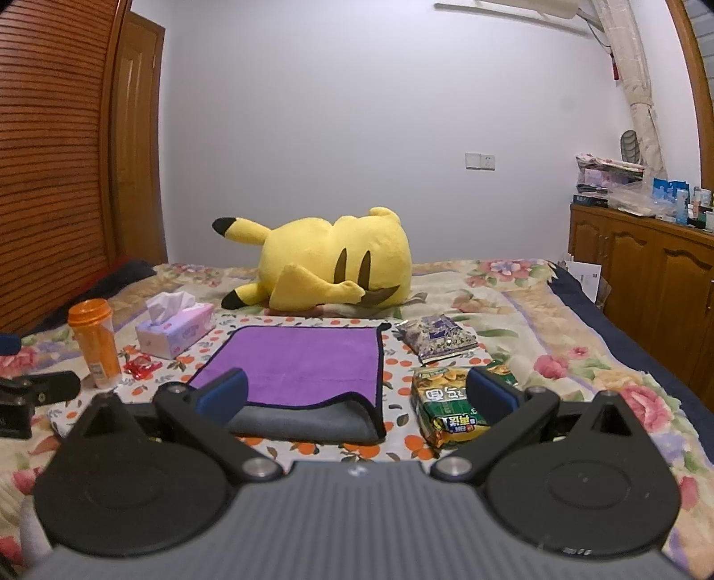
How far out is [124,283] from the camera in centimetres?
87.0

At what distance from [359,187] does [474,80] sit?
3.110 feet

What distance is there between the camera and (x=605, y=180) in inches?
52.35

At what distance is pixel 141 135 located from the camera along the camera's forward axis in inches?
61.39

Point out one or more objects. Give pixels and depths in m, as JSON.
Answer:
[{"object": "snack bag", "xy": [451, 415], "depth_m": 0.343}]

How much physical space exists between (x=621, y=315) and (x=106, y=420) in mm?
1732

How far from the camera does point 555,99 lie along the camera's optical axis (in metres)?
1.47

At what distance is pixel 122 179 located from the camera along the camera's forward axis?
148.0cm

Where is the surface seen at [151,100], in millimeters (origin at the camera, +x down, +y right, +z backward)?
(-1267, -1360, -1574)

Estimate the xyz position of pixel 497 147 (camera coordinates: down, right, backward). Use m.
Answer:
(-0.823, 0.786, -1.626)

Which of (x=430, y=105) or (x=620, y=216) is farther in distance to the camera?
(x=430, y=105)

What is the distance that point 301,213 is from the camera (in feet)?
6.08

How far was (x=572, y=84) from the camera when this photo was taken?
1415 millimetres

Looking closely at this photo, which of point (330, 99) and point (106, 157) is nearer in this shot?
point (106, 157)

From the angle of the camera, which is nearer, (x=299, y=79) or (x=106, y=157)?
(x=106, y=157)

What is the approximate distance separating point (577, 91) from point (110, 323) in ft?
7.88

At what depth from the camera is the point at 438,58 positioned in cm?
149.9

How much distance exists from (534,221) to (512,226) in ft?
0.49
